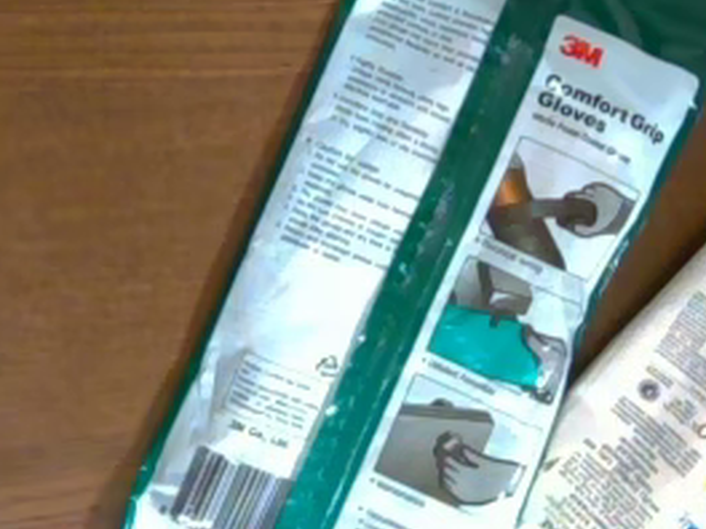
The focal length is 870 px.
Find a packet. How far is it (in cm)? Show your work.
Position in the image: (530, 41)
Endpoints: (266, 200), (576, 340)
Size in the image = √((576 - 266)² + (340 - 200)²) = 340 px
Real size ≈ 12.3 cm
Distance from the camera = focal length × real size / size in the image = 870 × 12.3 / 340 = 31.5 cm
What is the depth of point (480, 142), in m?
0.32
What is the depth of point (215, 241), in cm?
32.3
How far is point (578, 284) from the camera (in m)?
0.32
